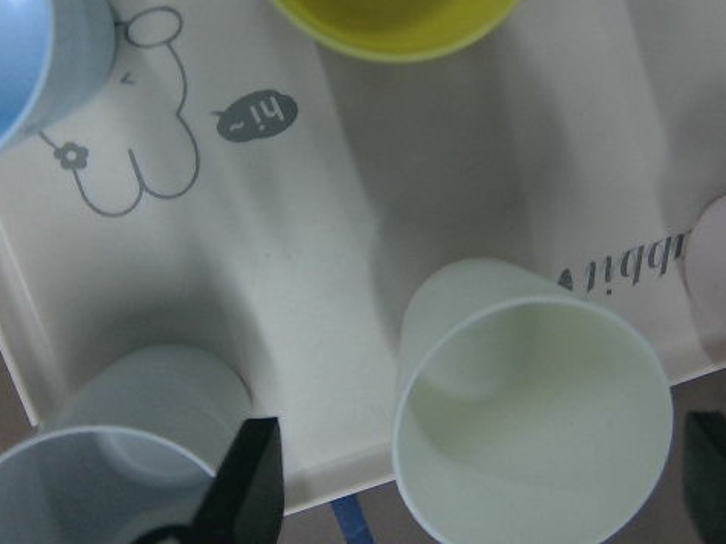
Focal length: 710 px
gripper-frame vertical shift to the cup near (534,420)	down: 3.7 cm
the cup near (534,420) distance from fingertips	9.7 cm
